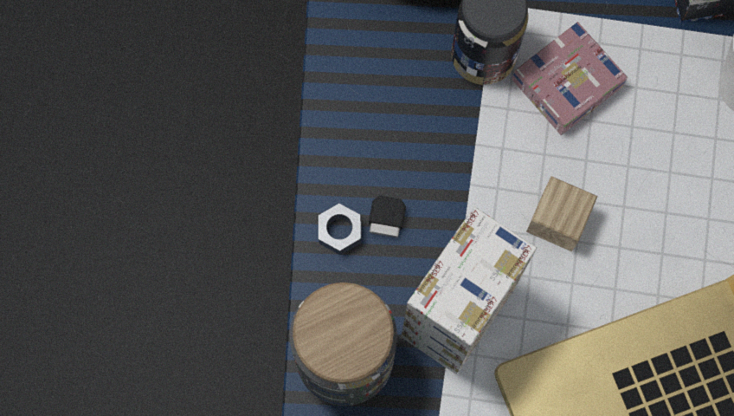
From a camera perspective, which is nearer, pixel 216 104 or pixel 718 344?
pixel 718 344

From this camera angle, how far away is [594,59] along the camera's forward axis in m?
1.309

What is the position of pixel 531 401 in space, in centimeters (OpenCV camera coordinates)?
(14.7, 17.3, 124.3)

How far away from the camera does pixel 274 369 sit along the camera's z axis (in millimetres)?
1874

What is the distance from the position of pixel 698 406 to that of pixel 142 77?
3.370 feet

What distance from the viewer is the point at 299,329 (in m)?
1.129

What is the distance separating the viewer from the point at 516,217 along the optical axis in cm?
129.8

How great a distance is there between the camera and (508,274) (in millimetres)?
1113

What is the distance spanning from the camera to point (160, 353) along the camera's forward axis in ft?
6.164

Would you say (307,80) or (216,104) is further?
(216,104)

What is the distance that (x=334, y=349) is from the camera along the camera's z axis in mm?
1125

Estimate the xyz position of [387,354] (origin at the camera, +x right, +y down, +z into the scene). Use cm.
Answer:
(1.7, 11.9, 112.6)

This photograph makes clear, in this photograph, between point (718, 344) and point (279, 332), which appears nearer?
point (718, 344)

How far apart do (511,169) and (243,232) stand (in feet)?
2.257

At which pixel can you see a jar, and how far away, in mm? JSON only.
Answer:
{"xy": [488, 38], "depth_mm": 1219}

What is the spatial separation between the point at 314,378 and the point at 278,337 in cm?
75.3

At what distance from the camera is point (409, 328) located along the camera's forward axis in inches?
47.22

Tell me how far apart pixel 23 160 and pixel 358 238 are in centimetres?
82.9
